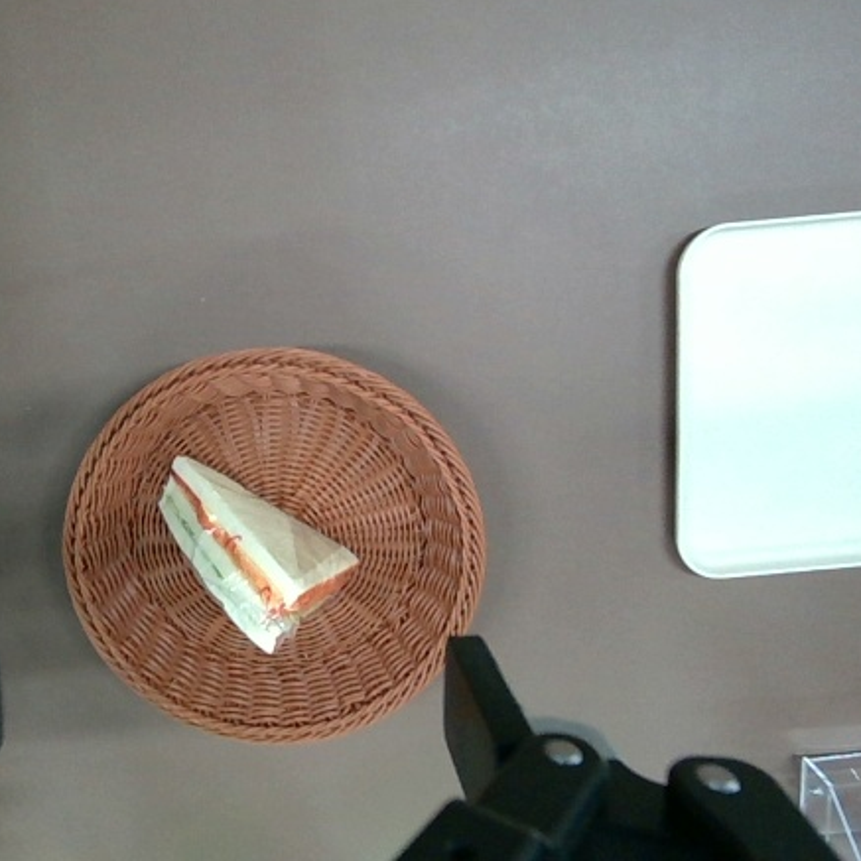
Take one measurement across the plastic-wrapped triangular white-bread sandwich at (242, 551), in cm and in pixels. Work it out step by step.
True size: about 7.1 cm
Opposite edges: (217, 595), (270, 505)
Size in pixels = sqrt((270 - 217)^2 + (595 - 505)^2) = 104 px
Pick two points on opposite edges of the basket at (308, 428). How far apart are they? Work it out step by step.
True size: about 28.6 cm
Opposite edges: (168, 709), (381, 378)
Size in pixels = sqrt((381 - 168)^2 + (709 - 378)^2) = 394 px
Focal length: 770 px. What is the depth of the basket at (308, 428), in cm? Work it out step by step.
Depth = focal length * true size / size in pixels = 770 * 28.6 / 394 = 55.9 cm
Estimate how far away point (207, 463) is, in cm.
55.6
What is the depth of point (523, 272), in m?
0.544
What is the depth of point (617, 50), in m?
0.514
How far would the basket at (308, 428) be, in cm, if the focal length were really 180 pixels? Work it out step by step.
Depth = focal length * true size / size in pixels = 180 * 28.6 / 394 = 13.1 cm
